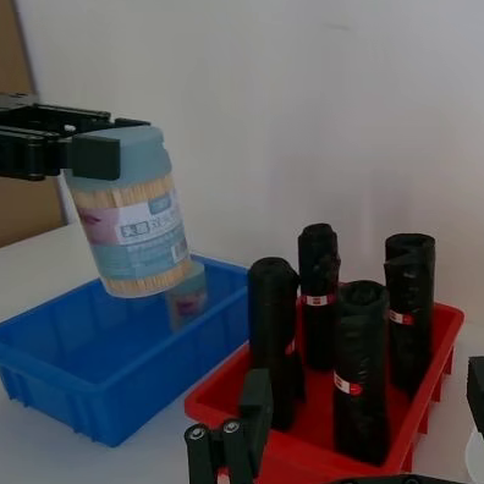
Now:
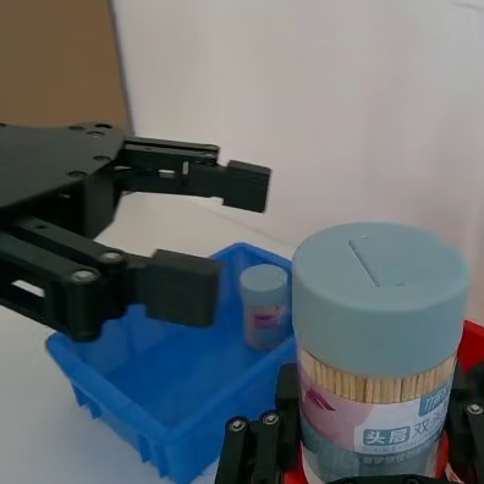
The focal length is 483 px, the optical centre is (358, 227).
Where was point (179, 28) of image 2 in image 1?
[94, 67]
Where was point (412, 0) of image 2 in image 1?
[292, 25]
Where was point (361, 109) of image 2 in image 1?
[262, 121]
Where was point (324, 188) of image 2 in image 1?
[239, 197]
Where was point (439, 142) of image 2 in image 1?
[329, 142]
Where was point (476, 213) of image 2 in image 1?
[367, 199]
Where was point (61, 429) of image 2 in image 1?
out of view
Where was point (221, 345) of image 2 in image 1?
[149, 338]
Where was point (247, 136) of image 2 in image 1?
hidden
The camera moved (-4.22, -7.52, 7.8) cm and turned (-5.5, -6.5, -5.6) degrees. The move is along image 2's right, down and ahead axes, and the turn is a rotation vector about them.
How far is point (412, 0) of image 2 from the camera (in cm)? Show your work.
Match in image 1: (292, 25)
Lens distortion: small
Corrected for the turn = (292, 25) rotated by (5.5, 6.5, 5.6) degrees = (368, -33)
Shift in x = 368 − 412 = -44 px
Pixels from centre = 368 − 358 = 10 px
Depth = (focal length × move right − pixels from centre × move ahead) ÷ shift = (483 × (-4.22) − 10 × 7.8) ÷ (-44) = (-2038.26 − 78) ÷ (-44) = -2116.26 ÷ (-44) = 48.1 cm
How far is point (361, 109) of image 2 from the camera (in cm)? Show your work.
Match in image 1: (262, 121)
Lens distortion: small
Corrected for the turn = (262, 121) rotated by (5.5, 6.5, 5.6) degrees = (329, 67)
Shift in y = 67 − 109 = -42 px
Pixels from centre = 67 − 227 = -160 px
Depth = (focal length × move down − pixels from centre × move ahead) ÷ shift = (483 × (-7.52) − (-160) × 7.8) ÷ (-42) = (-3632.16 − (-1248)) ÷ (-42) = -2384.16 ÷ (-42) = 56.8 cm
